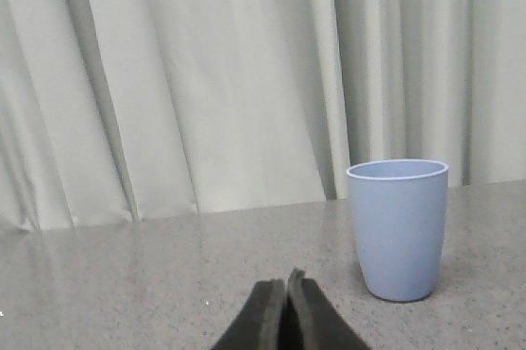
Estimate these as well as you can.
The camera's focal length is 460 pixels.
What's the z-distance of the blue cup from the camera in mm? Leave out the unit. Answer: 337
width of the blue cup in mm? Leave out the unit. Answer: 67
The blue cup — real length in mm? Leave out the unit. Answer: 121
